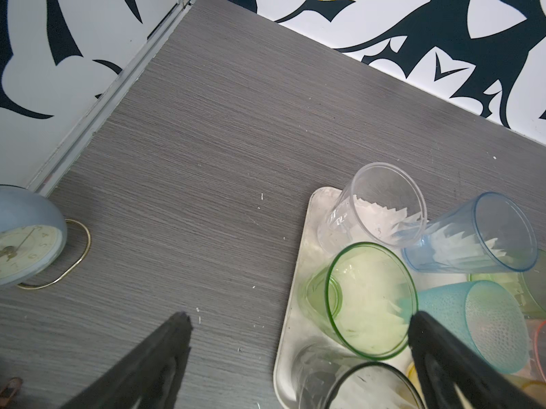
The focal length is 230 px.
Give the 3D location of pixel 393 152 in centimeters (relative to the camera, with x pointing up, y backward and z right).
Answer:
(9.3, -41.3, 23.2)

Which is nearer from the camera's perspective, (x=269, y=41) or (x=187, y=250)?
(x=187, y=250)

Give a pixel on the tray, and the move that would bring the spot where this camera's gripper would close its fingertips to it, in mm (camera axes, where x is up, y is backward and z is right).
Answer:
(304, 254), offset (-18, -222, 37)

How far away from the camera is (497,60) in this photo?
40.5 centimetres

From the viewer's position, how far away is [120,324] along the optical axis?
27.0cm

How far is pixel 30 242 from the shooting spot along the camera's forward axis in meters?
0.23

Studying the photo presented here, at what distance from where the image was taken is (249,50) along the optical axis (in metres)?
0.44

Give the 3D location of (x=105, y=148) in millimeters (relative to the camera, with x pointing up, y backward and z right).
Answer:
(72, -331, -223)

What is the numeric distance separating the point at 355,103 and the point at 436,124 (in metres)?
0.20

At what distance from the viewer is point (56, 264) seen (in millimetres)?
280

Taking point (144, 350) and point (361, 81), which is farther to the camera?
point (361, 81)

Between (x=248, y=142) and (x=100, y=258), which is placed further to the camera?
(x=248, y=142)

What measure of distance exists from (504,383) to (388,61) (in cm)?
56.9

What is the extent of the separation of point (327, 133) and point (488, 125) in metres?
0.43

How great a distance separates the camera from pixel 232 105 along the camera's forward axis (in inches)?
15.26

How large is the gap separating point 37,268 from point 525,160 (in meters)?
0.86

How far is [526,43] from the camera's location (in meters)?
0.37

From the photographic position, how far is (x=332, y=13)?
1.426 ft
